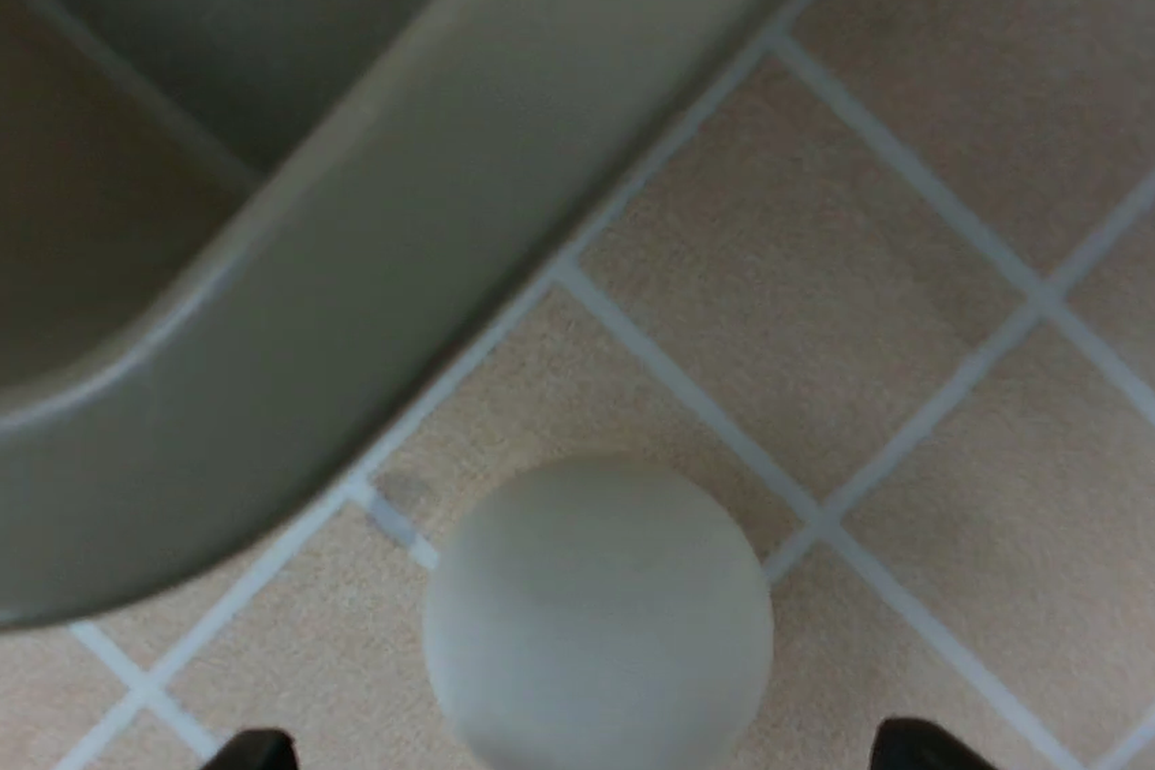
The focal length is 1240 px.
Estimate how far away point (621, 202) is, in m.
0.15
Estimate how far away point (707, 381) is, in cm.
15.5
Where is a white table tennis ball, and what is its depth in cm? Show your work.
Position in the image: (600, 609)
Edge pixels: (425, 631), (772, 631)
Apparent size = 772 − 425 = 347 px
Physical size ≈ 3.7 cm
Distance = focal length × physical size / apparent size = 1240 × 3.7 / 347 = 13.2 cm
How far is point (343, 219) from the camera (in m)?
0.06
